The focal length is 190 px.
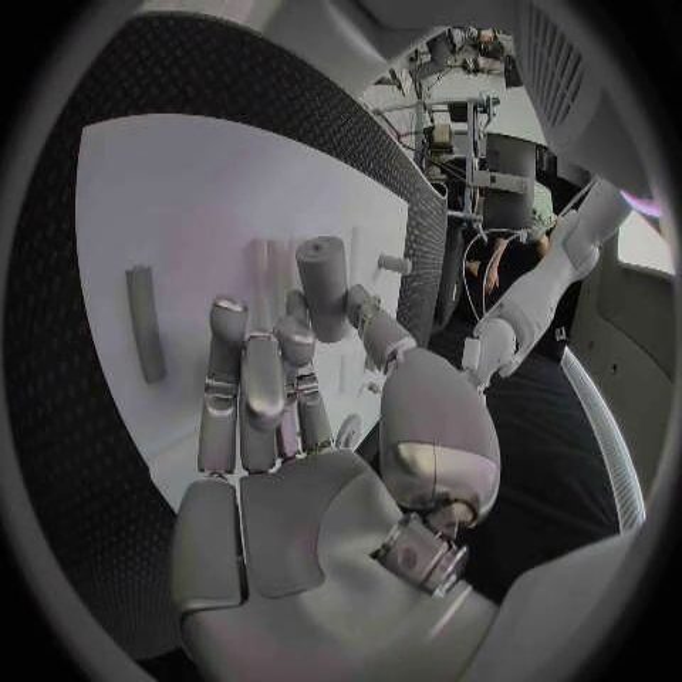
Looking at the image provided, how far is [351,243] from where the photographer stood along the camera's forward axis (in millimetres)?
195

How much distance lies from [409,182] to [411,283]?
0.167 meters

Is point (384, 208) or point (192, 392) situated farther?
point (384, 208)

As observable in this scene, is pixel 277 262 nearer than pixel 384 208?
Yes

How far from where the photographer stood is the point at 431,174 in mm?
1085

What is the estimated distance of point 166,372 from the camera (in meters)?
0.091

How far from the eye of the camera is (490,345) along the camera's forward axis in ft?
0.958

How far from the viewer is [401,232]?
28.7 centimetres

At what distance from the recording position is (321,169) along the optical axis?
0.143 metres

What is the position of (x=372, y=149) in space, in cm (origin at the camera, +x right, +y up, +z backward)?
(4.7, 18.9, -19.1)

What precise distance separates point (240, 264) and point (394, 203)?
0.773 feet

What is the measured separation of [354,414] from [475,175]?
4.268 feet

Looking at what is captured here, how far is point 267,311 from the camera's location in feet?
0.463

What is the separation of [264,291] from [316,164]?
3.90 inches

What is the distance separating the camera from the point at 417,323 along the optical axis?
1.622 ft

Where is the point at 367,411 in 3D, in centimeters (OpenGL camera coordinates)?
(6.1, -11.2, -35.3)

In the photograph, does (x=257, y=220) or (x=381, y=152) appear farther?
(x=381, y=152)
